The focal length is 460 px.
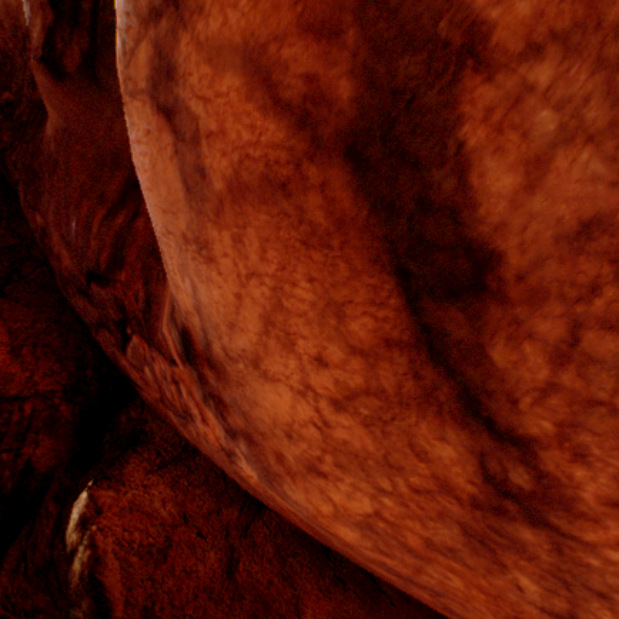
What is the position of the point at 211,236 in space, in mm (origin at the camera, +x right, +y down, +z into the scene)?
(-718, -546, 3321)

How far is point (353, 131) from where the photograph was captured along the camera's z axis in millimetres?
2258

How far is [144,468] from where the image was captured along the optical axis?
9.16 meters

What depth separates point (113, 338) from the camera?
758 centimetres

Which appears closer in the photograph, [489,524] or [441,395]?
[441,395]

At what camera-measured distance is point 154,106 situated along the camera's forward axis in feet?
10.9

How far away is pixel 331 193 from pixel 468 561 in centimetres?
283

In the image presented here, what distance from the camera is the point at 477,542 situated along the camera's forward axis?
3155 millimetres

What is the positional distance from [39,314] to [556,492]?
13.6m

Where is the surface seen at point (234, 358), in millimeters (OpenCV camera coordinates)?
(-631, 404, 3853)

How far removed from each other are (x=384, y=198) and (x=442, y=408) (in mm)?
1207

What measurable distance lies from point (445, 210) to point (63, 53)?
22.0ft

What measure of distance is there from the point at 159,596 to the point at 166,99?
823 centimetres

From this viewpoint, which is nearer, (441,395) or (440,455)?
(441,395)

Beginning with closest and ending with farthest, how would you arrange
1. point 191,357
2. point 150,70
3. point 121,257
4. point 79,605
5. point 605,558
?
point 605,558, point 150,70, point 191,357, point 121,257, point 79,605

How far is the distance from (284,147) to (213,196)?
86cm

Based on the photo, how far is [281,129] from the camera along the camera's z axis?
2465 mm

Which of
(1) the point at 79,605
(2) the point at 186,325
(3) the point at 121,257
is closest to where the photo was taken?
(2) the point at 186,325

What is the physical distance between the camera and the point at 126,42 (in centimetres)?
336

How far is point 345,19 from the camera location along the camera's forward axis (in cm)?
224

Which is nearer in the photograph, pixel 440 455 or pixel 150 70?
pixel 440 455

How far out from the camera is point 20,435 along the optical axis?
11280mm

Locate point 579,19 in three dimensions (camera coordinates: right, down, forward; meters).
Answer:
(1.26, -1.36, 2.09)
